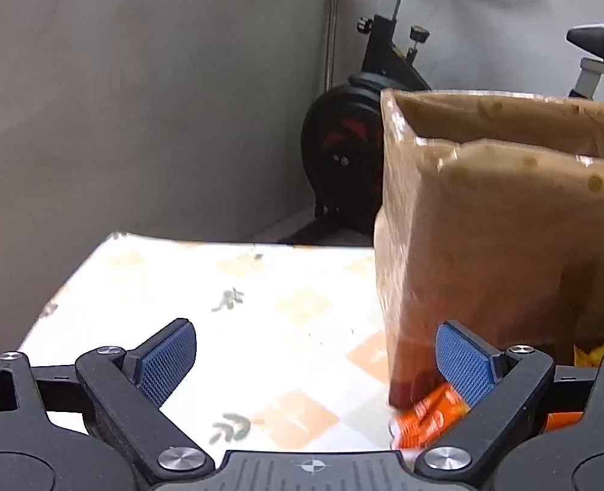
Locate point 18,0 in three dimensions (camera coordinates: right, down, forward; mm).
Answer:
(-625, -518, 730)

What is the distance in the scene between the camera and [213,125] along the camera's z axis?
4.214 ft

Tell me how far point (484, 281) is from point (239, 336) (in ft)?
0.830

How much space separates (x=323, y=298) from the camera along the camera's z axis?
0.486 metres

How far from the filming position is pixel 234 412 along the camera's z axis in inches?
14.05

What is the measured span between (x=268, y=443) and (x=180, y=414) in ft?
0.263

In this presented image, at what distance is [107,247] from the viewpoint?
0.584m

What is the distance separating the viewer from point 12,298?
37.90 inches

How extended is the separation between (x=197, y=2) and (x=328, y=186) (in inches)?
28.01

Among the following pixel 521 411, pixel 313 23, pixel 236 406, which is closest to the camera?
pixel 521 411

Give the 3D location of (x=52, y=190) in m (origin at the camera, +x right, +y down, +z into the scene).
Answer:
(-0.606, -0.123, 0.969)

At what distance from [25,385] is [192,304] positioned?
41.1cm

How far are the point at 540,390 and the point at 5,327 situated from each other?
3.990 feet

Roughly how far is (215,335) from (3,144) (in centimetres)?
77.0

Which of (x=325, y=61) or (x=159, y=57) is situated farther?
(x=325, y=61)

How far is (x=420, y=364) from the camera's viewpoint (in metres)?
0.317

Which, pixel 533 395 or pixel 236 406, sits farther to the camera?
pixel 236 406

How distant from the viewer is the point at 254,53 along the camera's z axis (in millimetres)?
1303

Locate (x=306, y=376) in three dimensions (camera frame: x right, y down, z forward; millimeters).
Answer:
(4, 117, 392)

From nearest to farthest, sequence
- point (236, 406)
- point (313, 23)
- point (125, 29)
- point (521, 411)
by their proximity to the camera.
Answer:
point (521, 411) → point (236, 406) → point (125, 29) → point (313, 23)

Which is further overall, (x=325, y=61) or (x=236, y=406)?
(x=325, y=61)

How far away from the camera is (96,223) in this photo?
1.093 meters

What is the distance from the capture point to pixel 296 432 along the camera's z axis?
0.340 metres
